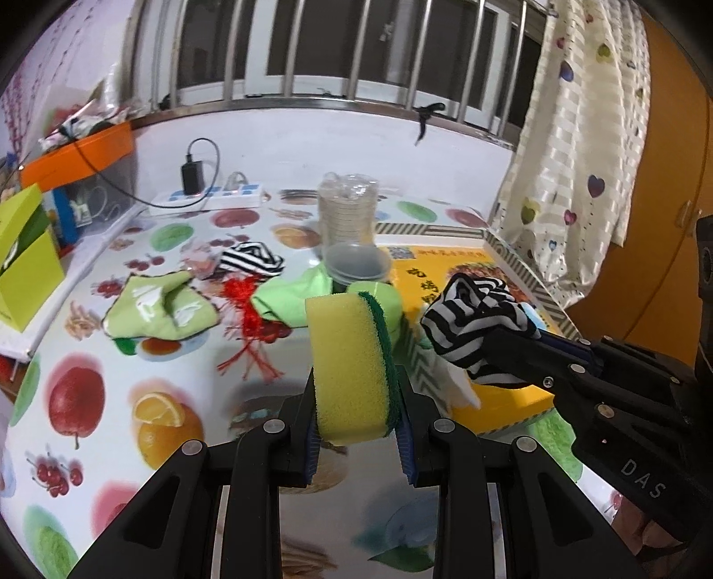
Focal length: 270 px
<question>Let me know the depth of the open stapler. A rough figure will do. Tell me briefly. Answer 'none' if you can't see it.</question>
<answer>none</answer>
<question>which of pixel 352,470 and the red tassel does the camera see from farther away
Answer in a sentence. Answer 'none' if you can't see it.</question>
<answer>Of pixel 352,470 and the red tassel, the more remote from the camera is the red tassel.</answer>
